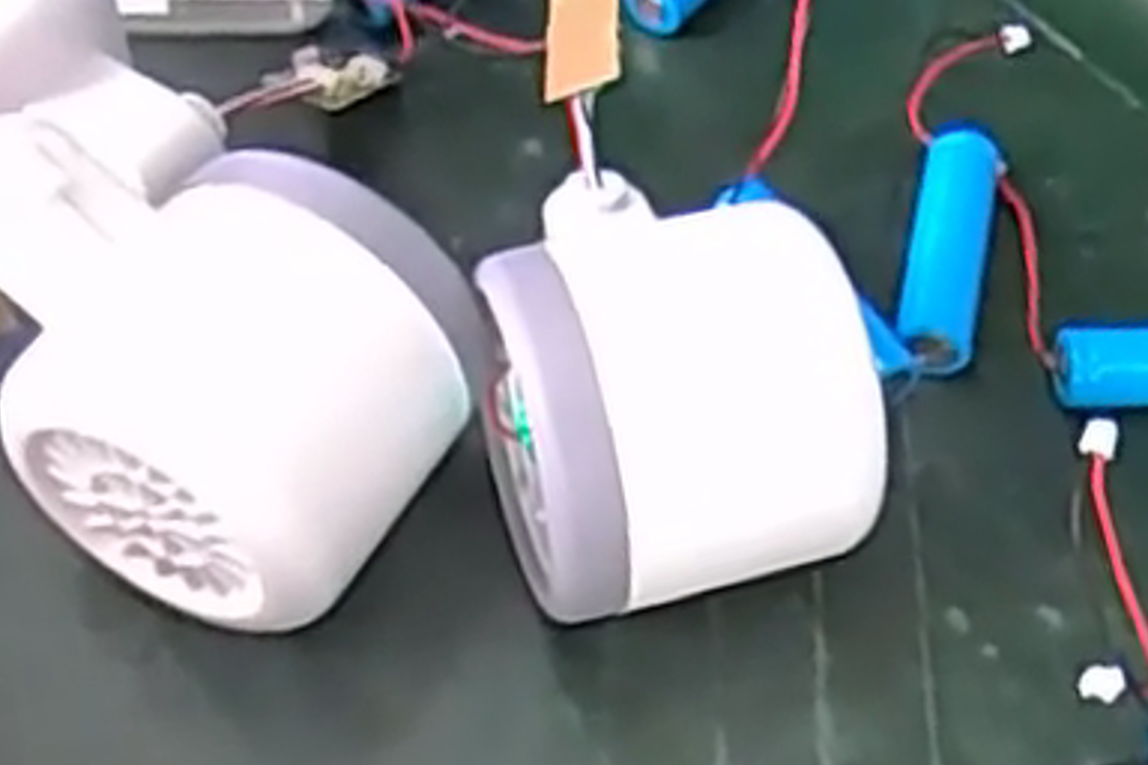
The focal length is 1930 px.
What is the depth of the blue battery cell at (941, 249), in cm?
36.1
